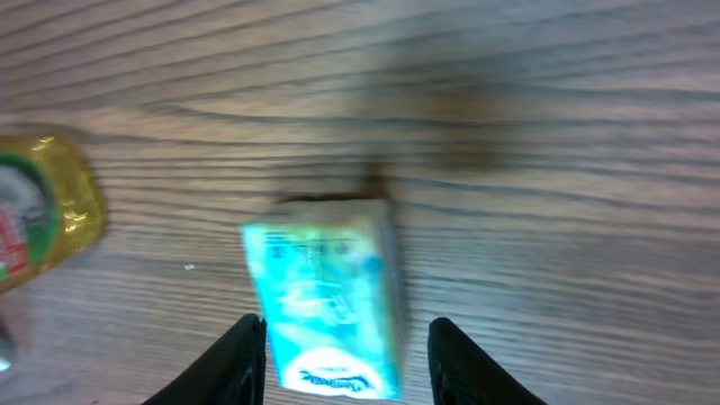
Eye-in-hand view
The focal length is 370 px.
Query: how far forward must the claw go to be level with the small teal packet at 318,243
Report lengths in centimetres.
Result: The forward offset of the small teal packet at 318,243 from the gripper's fingertips along the gripper's pointing direction is 2.6 cm.
Query: In this picture, the small teal packet at 318,243 is left of the gripper or right?
Result: To center on the small teal packet at 318,243, the arm must translate left.
Query: Could you tell me the side and height adjustment to line the gripper up with the bottle at 53,213 (centimetres)?
Result: To aim the arm at the bottle at 53,213, jog it 13.0 cm to the left and 0.2 cm up.
Query: As viewed from the wrist camera, by how much is the small teal packet at 318,243 above or below the gripper's line (centimetres)?
Result: In the wrist view, the vertical jog that puts the tool tip in line with the small teal packet at 318,243 is 1.2 cm up.
Query: How far is it, along the gripper's heading, from the fingertips to the bottle at 53,213 (centimetres)?
Result: The approach-axis offset between the TCP and the bottle at 53,213 is 6.6 cm.
